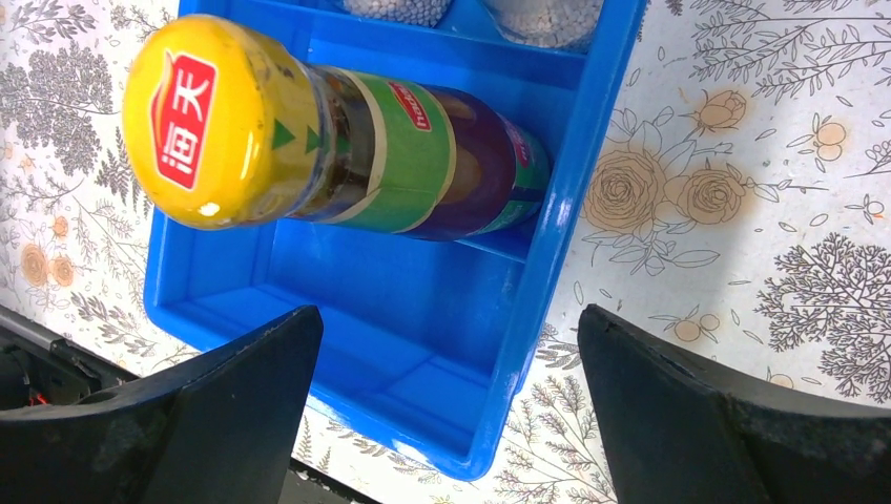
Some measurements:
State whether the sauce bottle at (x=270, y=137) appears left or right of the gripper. left
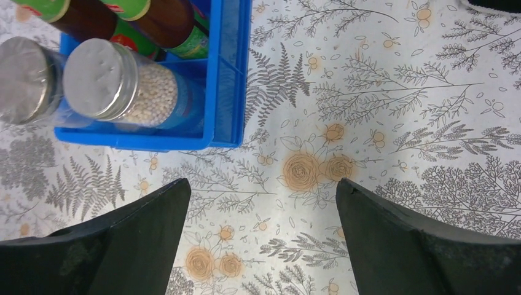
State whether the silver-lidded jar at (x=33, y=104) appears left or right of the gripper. left
